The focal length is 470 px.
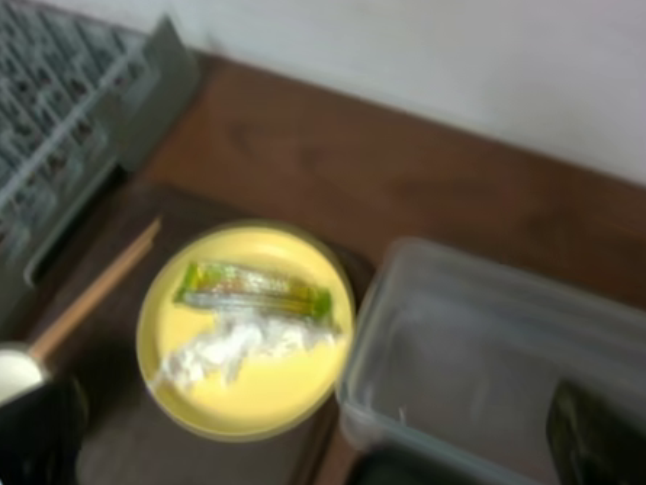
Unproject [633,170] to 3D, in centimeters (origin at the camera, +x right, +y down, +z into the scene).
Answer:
(31.0, -7.2, 47.7)

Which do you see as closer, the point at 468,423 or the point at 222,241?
the point at 468,423

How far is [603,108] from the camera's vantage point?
17.19 inches

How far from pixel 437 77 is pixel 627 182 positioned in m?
0.221

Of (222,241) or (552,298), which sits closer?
(552,298)

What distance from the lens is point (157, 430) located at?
0.383 meters

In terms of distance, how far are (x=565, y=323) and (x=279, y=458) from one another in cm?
24.7

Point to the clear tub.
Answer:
(503,334)

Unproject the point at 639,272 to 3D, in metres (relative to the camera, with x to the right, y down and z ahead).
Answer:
(0.290, 0.027, 0.438)

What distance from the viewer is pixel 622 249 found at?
0.450 metres

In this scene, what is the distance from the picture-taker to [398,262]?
34.6 cm

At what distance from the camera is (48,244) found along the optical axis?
1.434 feet

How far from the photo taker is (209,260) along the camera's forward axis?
1.452 feet

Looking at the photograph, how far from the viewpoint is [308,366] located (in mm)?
400

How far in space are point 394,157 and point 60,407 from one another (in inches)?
18.25

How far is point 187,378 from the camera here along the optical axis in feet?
1.309

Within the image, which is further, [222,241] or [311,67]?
[311,67]

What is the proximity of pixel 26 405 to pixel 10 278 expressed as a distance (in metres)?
0.405
